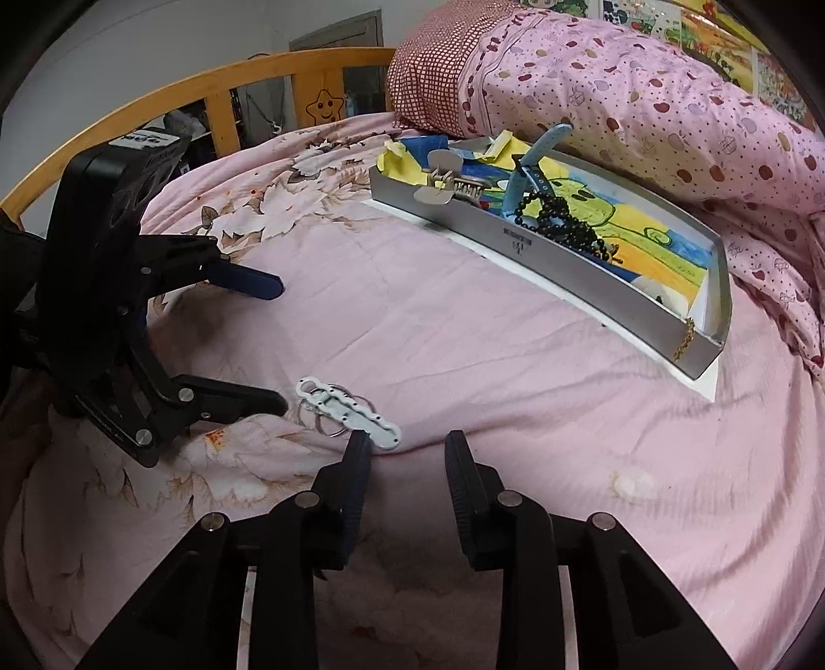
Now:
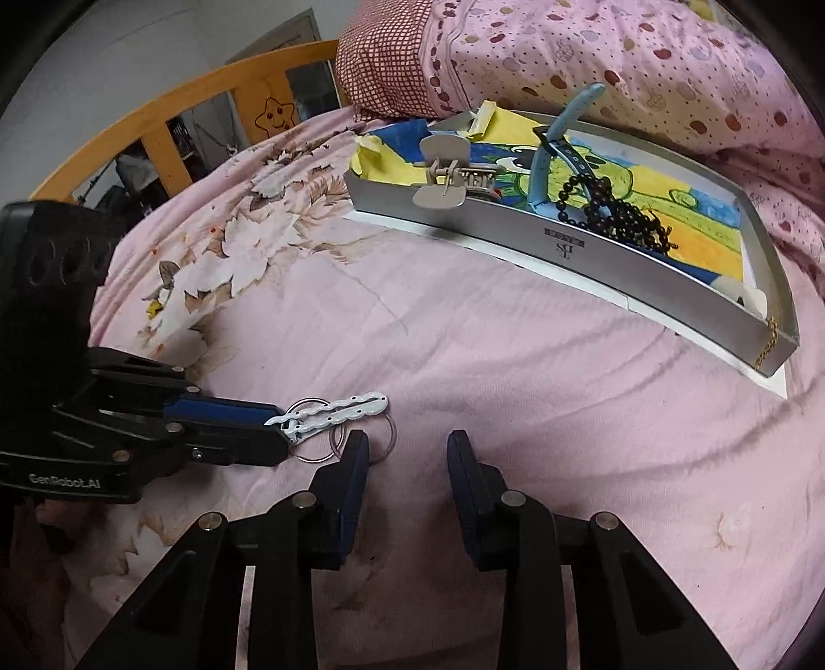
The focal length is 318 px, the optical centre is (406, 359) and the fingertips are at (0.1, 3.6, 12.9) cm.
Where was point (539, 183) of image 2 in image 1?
[513, 198]
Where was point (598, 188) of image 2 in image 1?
[552, 203]
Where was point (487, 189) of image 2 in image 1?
[469, 195]
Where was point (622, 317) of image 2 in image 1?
[553, 302]
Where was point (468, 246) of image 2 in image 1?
[449, 237]
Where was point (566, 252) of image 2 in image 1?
[519, 249]
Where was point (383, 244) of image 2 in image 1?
[386, 224]
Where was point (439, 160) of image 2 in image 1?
[439, 169]
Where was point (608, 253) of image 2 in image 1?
[550, 252]
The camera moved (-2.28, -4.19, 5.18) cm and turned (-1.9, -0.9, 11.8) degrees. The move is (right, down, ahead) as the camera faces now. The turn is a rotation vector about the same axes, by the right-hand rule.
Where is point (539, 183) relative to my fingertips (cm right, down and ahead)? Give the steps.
Match in image 1: (513, 198)
Lens distortion: too large to triangulate
Estimated depth ~ 16.8 cm
Right of the camera ~ 8.5 cm
Down from the camera ~ -11.3 cm
From the fingertips = (right, down, depth) - fingertips = (8.5, -11.3, 16.8) - (0.1, 3.6, 12.9) = (8.4, -14.9, 3.9) cm
Would the fingertips close on that exact spot? no
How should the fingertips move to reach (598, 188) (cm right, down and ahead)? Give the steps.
Match in image 1: (552, 203)
Lens distortion: too large to triangulate
Estimated depth ~ 13.0 cm
Right of the camera ~ 10.4 cm
Down from the camera ~ -9.3 cm
From the fingertips = (right, down, depth) - fingertips = (10.4, -9.3, 13.0) - (0.1, 3.6, 12.9) = (10.3, -12.9, 0.1) cm
Would the fingertips close on that exact spot? no
